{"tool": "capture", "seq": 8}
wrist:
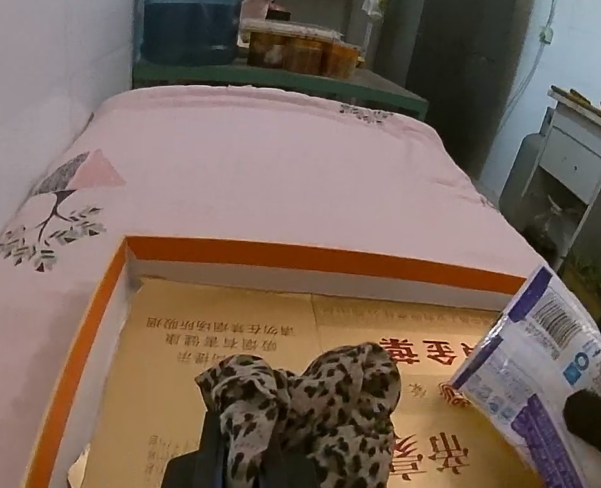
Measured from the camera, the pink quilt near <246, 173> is 37.1 cm away.
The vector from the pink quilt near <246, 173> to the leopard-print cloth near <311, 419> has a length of 29.4 cm.
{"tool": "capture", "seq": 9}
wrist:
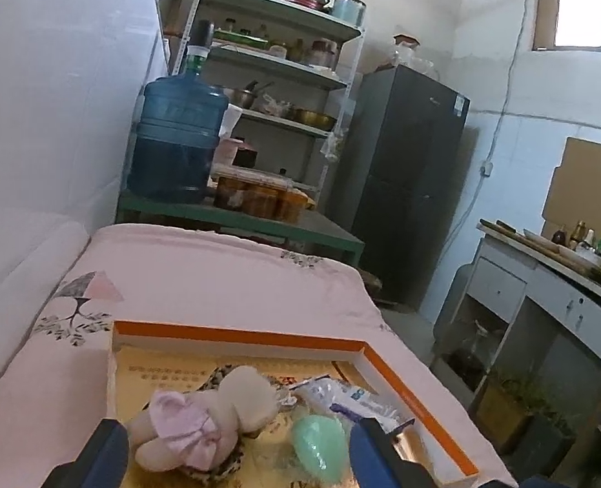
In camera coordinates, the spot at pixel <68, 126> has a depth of 42.5 cm.
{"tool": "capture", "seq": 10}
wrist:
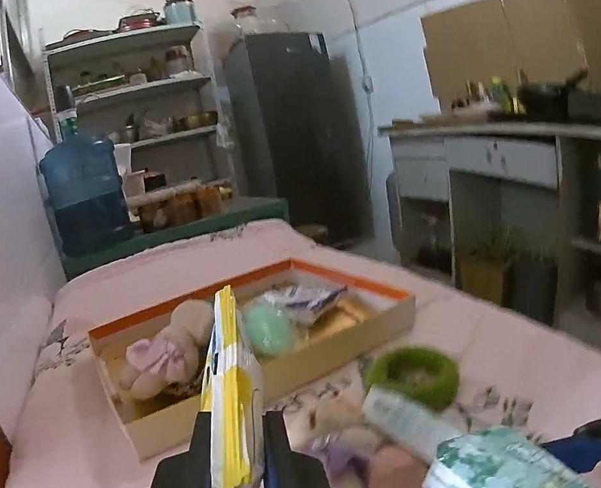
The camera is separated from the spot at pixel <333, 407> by 23.1 cm.
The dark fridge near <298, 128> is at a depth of 243.7 cm.
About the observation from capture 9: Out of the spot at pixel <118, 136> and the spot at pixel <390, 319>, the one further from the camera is the spot at pixel <390, 319>.
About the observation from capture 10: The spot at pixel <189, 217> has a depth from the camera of 133.2 cm.
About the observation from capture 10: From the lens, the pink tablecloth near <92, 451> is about 25.0 cm away.
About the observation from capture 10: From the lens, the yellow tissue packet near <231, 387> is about 9.7 cm away.
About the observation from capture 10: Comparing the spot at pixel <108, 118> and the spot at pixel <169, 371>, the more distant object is the spot at pixel <108, 118>.
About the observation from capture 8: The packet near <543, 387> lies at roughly 14.7 cm from the camera.
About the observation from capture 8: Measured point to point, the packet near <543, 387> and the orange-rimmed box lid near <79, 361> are 20.0 cm apart.
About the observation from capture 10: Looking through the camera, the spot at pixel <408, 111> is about 226.5 cm away.
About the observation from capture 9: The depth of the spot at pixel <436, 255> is 260.0 cm.
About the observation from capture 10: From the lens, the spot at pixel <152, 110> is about 239.7 cm away.
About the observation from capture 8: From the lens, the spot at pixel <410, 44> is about 184.8 cm away.
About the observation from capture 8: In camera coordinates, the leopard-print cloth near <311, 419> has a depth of 10.5 cm.
